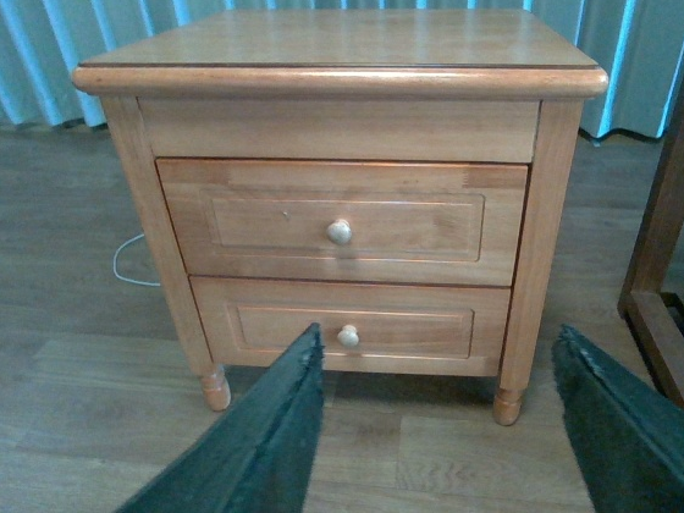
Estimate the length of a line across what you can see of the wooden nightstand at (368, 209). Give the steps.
Real span ≈ 43.6 cm
Opposite edges: (134, 198), (559, 219)
Apparent span = √((559 − 134)² + (219 − 198)²) = 426 px
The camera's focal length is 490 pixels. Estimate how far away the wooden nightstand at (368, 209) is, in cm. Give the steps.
Depth = focal length × real span ÷ apparent span = 490 × 43.6 ÷ 426 = 50.2 cm
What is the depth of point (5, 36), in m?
1.66
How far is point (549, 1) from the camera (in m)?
1.43
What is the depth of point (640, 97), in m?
1.54
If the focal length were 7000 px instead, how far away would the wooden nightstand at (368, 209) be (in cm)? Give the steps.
Depth = focal length × real span ÷ apparent span = 7000 × 43.6 ÷ 426 = 716.4 cm
